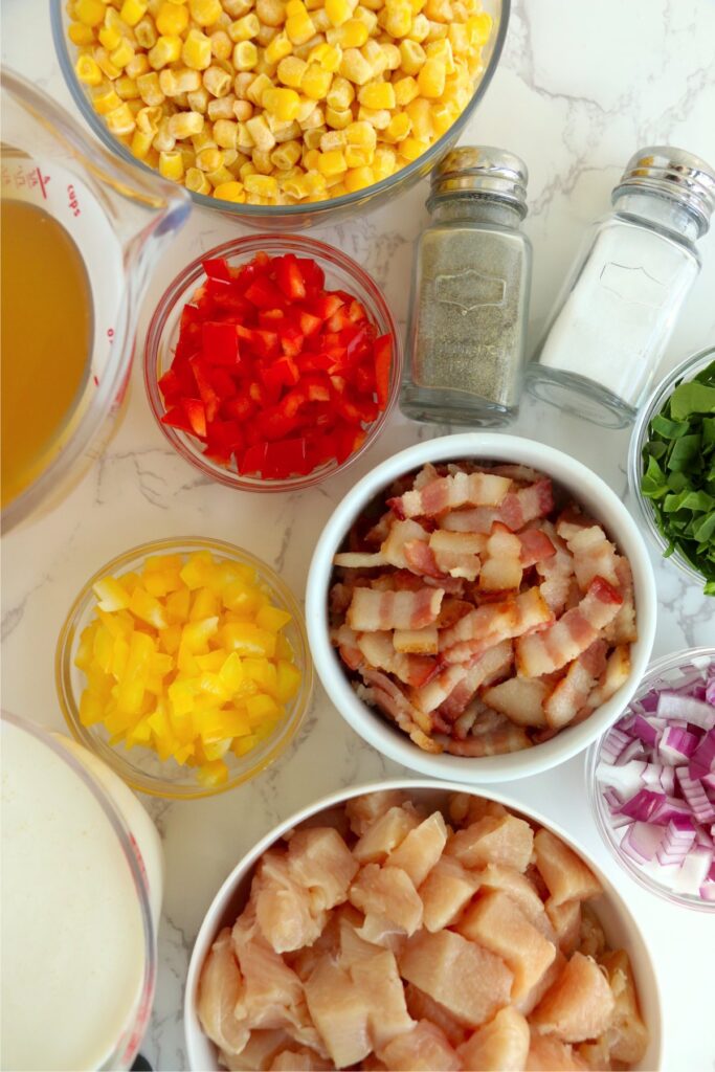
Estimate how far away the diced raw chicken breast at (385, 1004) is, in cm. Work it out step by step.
Edges: (367, 948), (394, 1038)
Physical span ≈ 3.2 cm
Span in the image = √((394 - 367)² + (1038 - 948)²) = 94 px
Focal length ≈ 1360 px
Distance from the camera = focal length × physical span / span in the image = 1360 × 3.2 / 94 = 46.3 cm
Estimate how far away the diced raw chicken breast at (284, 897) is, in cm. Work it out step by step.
Edges: (258, 866), (311, 945)
Physical span ≈ 3.4 cm
Span in the image = √((311 - 258)² + (945 - 866)²) = 95 px
Distance from the camera = focal length × physical span / span in the image = 1360 × 3.4 / 95 = 48.7 cm
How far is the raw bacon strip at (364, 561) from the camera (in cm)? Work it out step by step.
Edges: (333, 561), (389, 563)
Physical span ≈ 2.0 cm
Span in the image = √((389 - 333)² + (563 - 561)²) = 56 px
Distance from the camera = focal length × physical span / span in the image = 1360 × 2.0 / 56 = 48.6 cm
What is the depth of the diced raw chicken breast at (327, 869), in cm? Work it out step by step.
Edges: (322, 827), (322, 911)
Physical span ≈ 3.0 cm
Span in the image = 911 - 827 = 84 px
Distance from the camera = focal length × physical span / span in the image = 1360 × 3.0 / 84 = 48.6 cm
